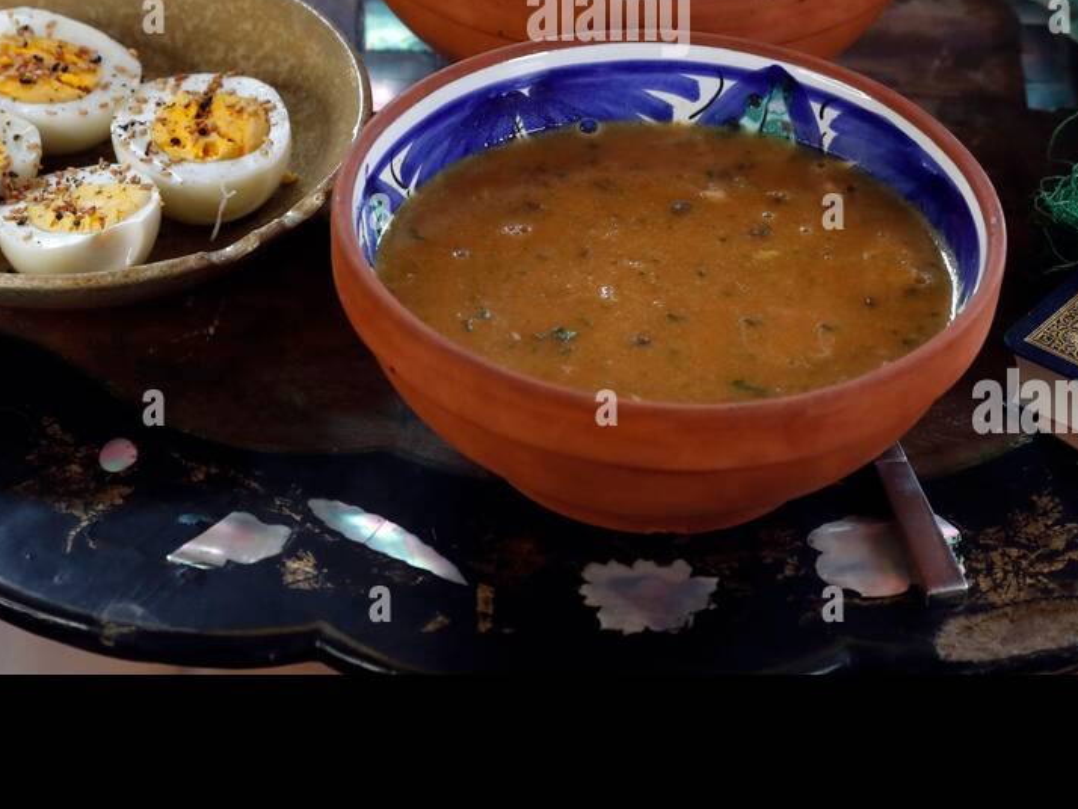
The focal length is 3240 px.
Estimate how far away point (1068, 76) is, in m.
0.914
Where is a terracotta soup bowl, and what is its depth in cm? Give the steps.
Pixel: (660, 435)
Edge pixels: (335, 258), (995, 299)
Size in the image = sqrt((995 - 335)^2 + (299 - 258)^2) = 661 px
Real size ≈ 14.9 cm
Depth = focal length * real size / size in the image = 3240 * 14.9 / 661 = 73.0 cm
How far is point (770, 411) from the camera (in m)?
0.696
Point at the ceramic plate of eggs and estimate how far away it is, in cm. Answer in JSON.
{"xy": [61, 124], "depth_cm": 84.6}
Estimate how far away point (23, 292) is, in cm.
78.3
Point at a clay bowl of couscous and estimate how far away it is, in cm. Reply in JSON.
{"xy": [711, 6], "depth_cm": 82.7}
